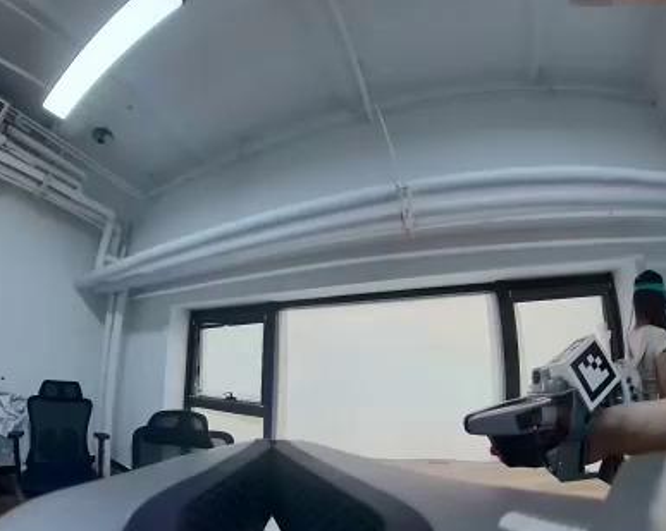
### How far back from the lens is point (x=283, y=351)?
1.95 metres or so.

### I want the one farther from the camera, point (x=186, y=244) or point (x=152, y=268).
Point (x=152, y=268), it's more distant.

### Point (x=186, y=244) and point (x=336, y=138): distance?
It's about 1.37 metres.

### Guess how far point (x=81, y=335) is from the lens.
Depth: 1.77 metres.

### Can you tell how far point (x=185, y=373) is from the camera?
The depth is 1.98 metres.

